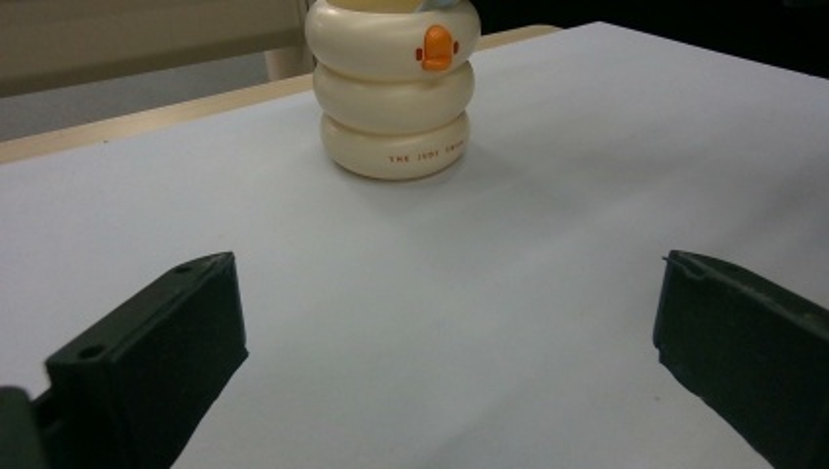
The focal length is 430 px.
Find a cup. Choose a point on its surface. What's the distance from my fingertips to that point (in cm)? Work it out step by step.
Where the fingertips would meet: pixel (450, 263), depth ≈ 11.4 cm
Cup: pixel (392, 73), depth ≈ 23.0 cm
Forward = object depth - fingertip depth = 23.0 - 11.4 = 11.6 cm
Right of the fingertips ≈ -2.2 cm
Down from the fingertips ≈ -9.5 cm
Distance = √(forward² + right² + down²) = √(11.6² + (-2.2)² + (-9.5)²) = 15.2 cm
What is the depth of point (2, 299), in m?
0.202
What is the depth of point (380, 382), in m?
0.173
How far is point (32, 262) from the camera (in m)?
0.221
